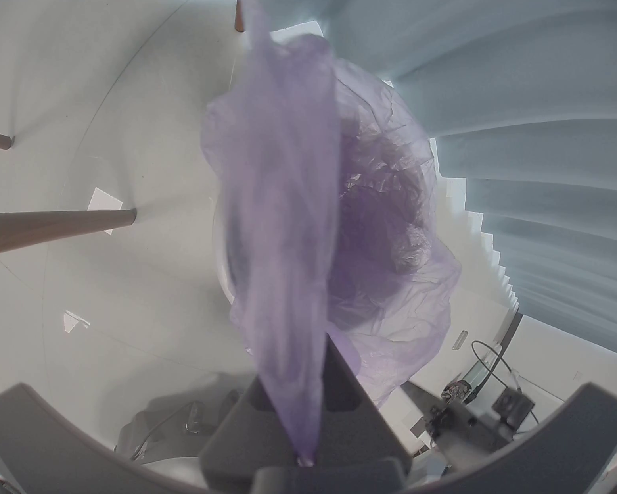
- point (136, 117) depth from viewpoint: 10 inches.
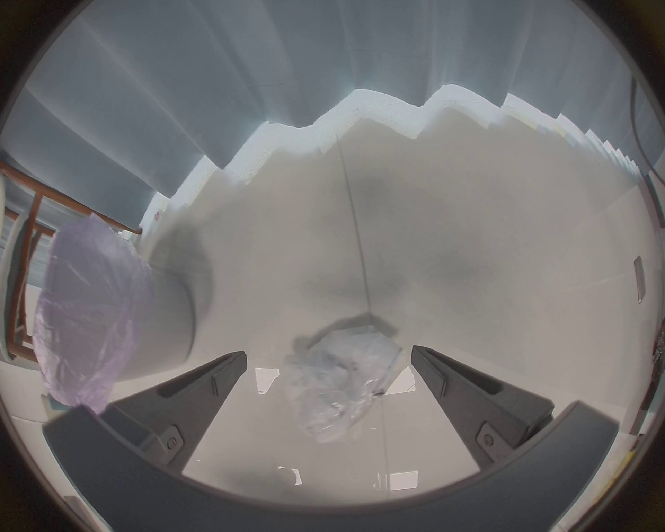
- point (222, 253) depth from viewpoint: 10 inches.
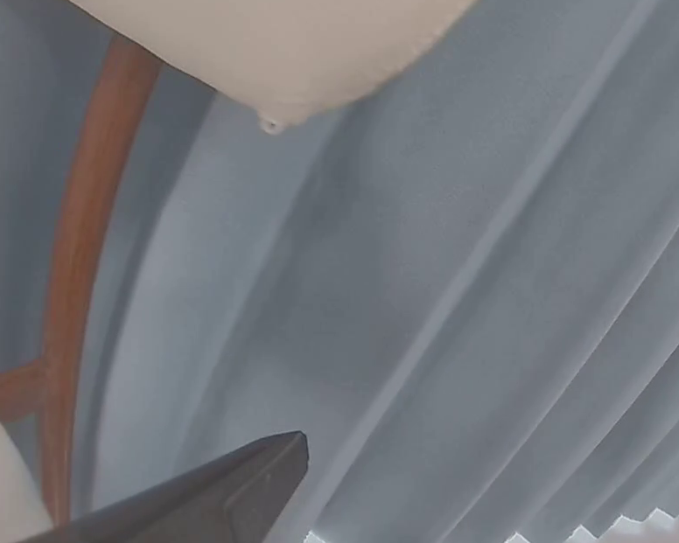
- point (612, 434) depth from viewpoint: 26 inches.
